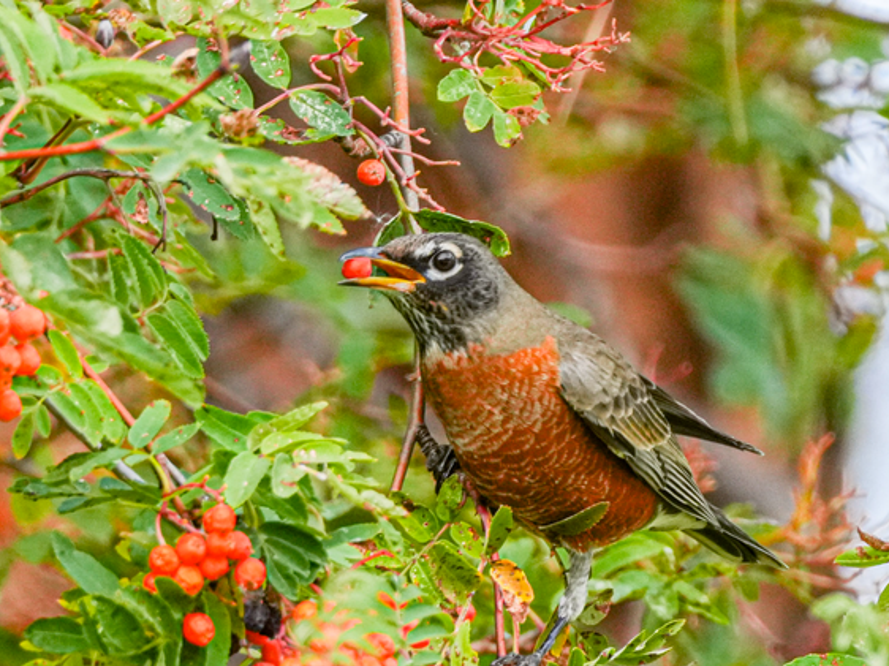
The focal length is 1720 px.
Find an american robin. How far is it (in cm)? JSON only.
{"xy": [548, 418], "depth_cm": 63.3}
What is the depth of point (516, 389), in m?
0.630
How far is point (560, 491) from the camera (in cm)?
64.0
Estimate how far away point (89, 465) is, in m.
0.451
